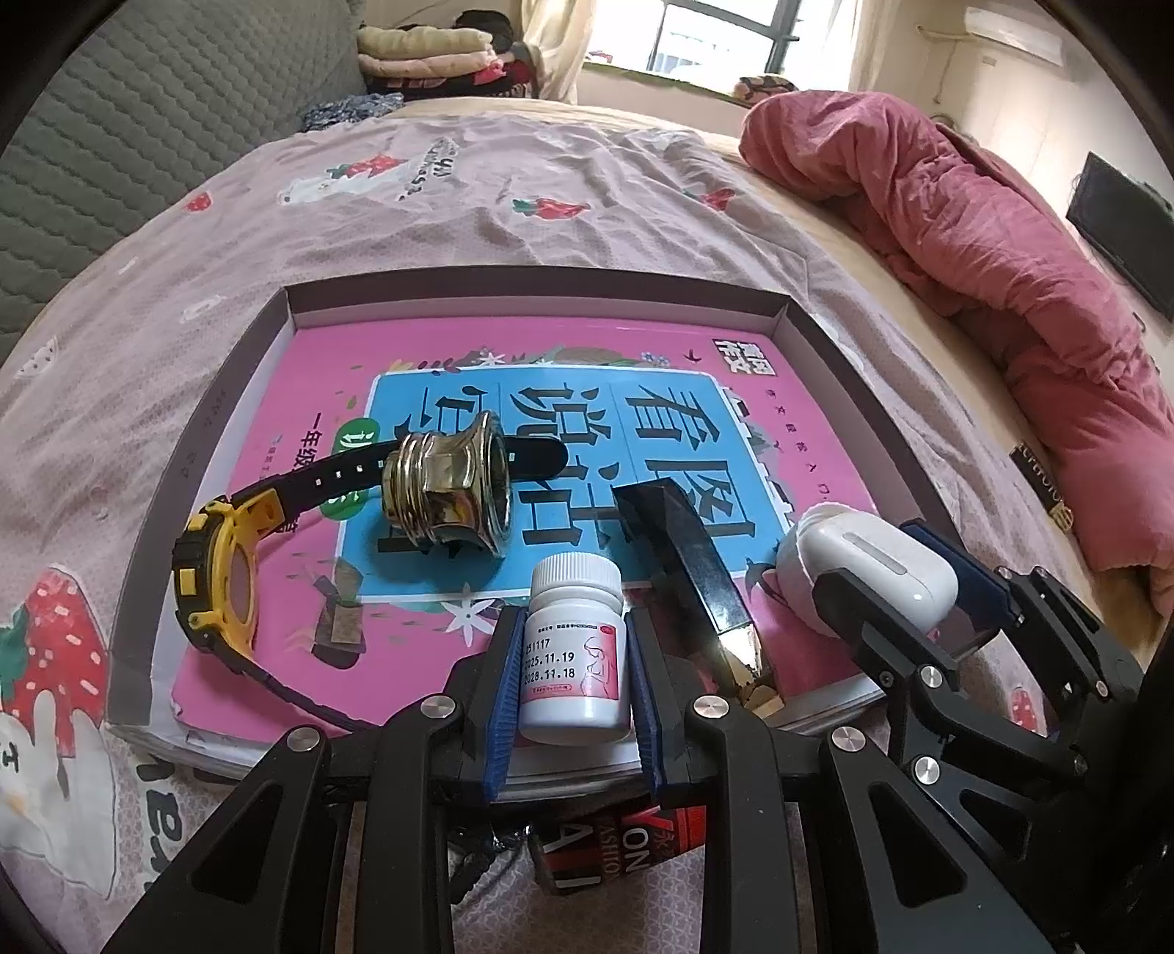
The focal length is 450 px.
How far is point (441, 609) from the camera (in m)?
0.13
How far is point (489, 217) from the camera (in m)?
0.31
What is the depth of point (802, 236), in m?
0.37
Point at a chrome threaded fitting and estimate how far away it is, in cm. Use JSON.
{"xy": [448, 492], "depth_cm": 11.5}
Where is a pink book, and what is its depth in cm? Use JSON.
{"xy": [588, 359], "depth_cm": 21.4}
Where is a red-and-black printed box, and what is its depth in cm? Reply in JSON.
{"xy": [624, 845], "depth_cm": 10.1}
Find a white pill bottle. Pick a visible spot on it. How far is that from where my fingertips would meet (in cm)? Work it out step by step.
Where the fingertips would meet: pixel (579, 621), depth ≈ 13.1 cm
White pill bottle: pixel (577, 646), depth ≈ 10.0 cm
Forward = object depth − fingertip depth = 10.0 − 13.1 = -3.1 cm
Right of the fingertips ≈ 0.0 cm
Down from the fingertips ≈ -0.2 cm
Straight-line distance = √(forward² + right² + down²) = √((-3.1)² + 0.0² + (-0.2)²) = 3.1 cm
